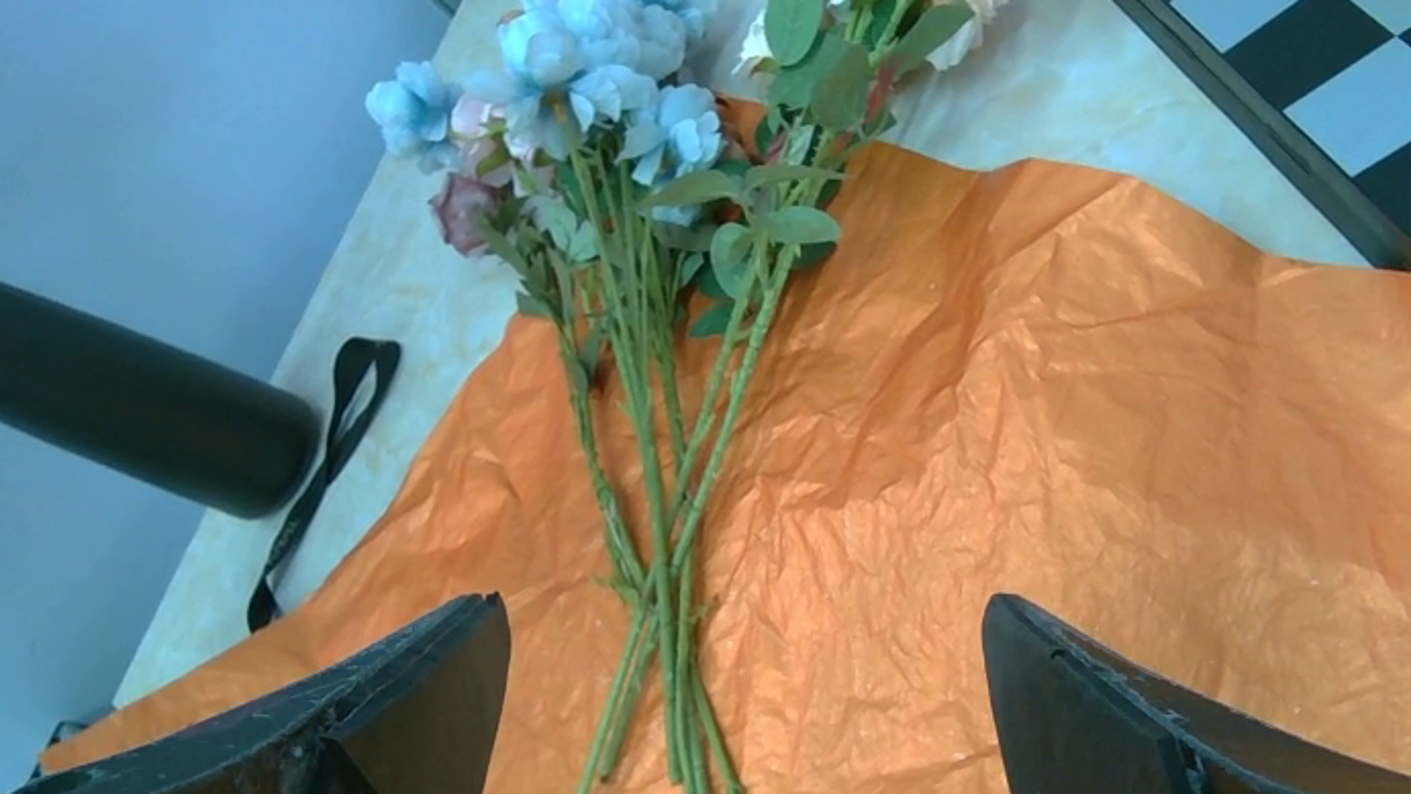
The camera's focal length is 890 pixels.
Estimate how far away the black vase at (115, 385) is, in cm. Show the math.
Real span ≈ 8.2 cm
Edge pixels: (88, 455), (136, 333)
Apparent span = √((136 − 88)² + (455 − 333)²) = 131 px
Distance from the camera = focal length × real span ÷ apparent span = 890 × 8.2 ÷ 131 = 55.7 cm
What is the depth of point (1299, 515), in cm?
26.4
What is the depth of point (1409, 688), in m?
0.238
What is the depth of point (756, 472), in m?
0.390
